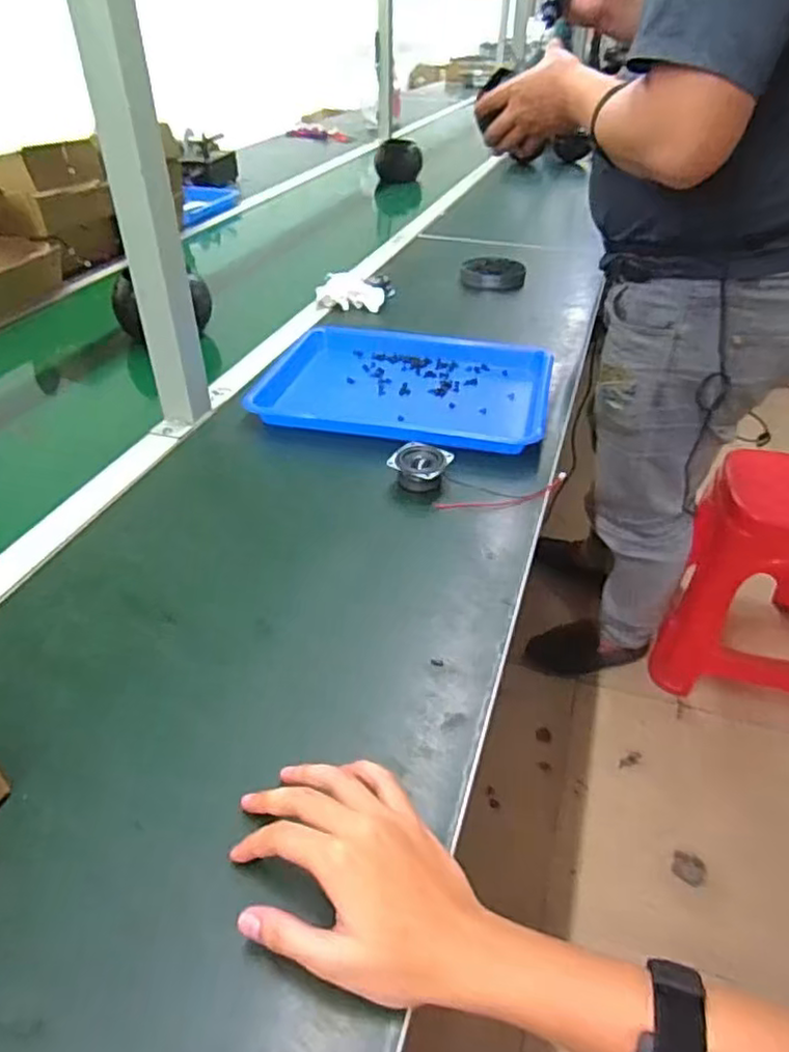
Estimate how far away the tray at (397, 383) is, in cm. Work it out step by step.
Edges: (245, 395), (545, 430)
Real size ≈ 38.1 cm
Size in pixels = √((545 − 245)² + (430 − 395)²) = 302 px
Focal length ≈ 680 px
Depth = focal length × real size / size in pixels = 680 × 38.1 / 302 = 85.8 cm
